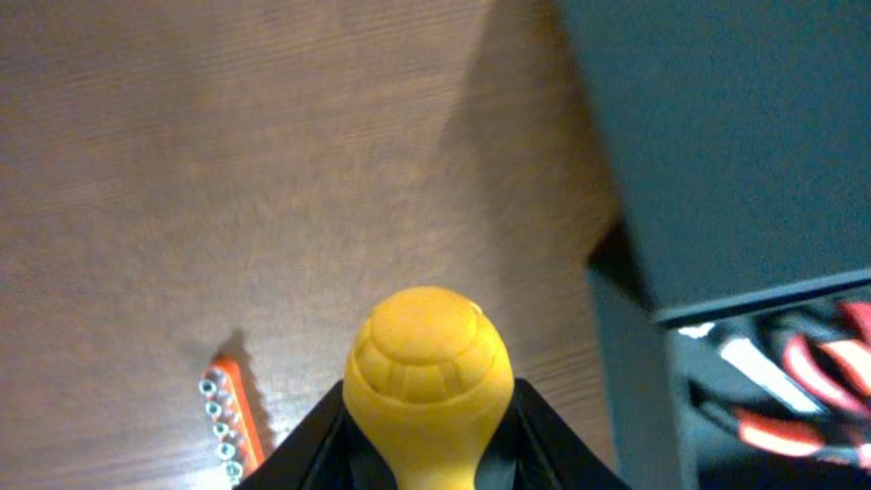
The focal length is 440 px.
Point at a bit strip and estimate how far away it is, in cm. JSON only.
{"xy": [233, 425], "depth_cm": 24.1}
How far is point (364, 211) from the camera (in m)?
0.23
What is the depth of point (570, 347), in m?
0.24
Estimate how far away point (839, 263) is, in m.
0.14
